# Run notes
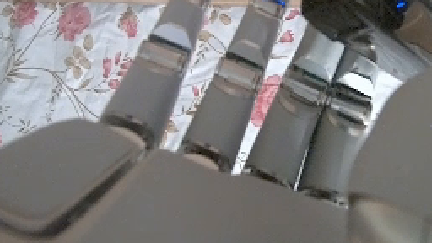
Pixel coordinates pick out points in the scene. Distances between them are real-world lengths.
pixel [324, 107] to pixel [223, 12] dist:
0.527 m
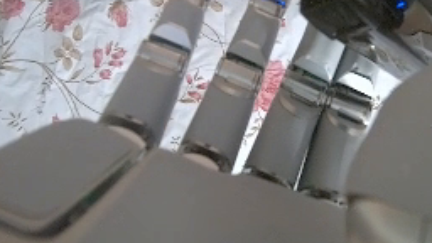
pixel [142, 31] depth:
0.657 m
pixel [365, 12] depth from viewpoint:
0.090 m
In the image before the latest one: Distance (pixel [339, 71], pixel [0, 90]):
0.712 m
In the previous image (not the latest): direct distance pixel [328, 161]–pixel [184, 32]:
0.062 m
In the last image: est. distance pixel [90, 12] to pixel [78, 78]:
0.104 m
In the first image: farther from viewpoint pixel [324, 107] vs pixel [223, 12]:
pixel [223, 12]
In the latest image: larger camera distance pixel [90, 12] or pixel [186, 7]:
pixel [90, 12]
